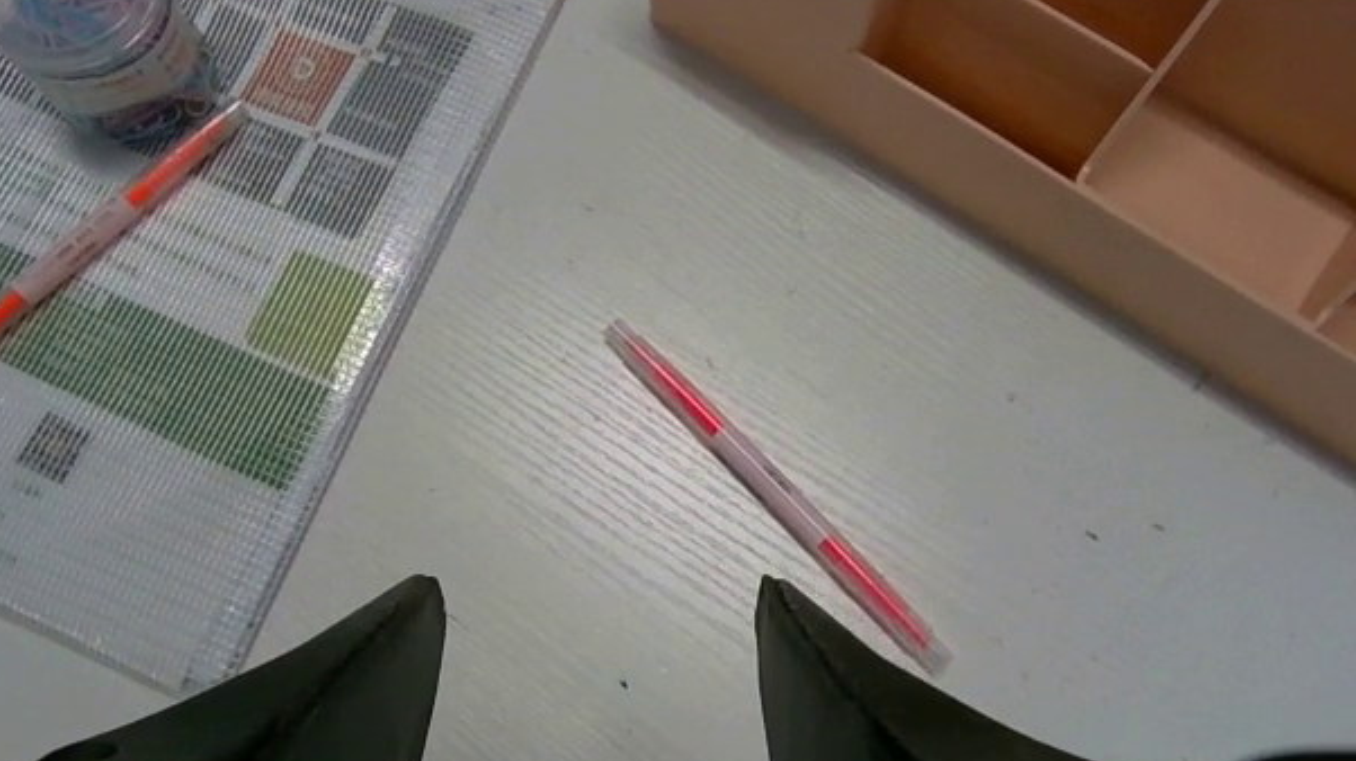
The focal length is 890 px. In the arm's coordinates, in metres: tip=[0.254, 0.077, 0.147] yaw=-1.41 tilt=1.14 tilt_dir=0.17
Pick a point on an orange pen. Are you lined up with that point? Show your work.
Orange pen: at (82, 246)
Spot straight below the gripper: (625, 658)
Error right in the picture ≈ -0.189 m
Error up in the picture ≈ 0.138 m
Picture right, in the arm's axes = (cos(yaw), sin(yaw)) = (cos(-1.41), sin(-1.41)) = (0.160, -0.987)
Picture up, in the arm's axes = (-sin(yaw), cos(yaw)) = (0.987, 0.160)
Move = error right × picture right + error up × picture up = -0.189 × (0.160, -0.987) + 0.138 × (0.987, 0.160) = (0.106, 0.209) m
New position = tip + move = (0.254, 0.077) + (0.106, 0.209) = (0.360, 0.286) m
Distance to move = √(0.106² + 0.209²) = 0.234 m
Lined up (within 0.02 m)? 0.234 ≥ 0.02, so no
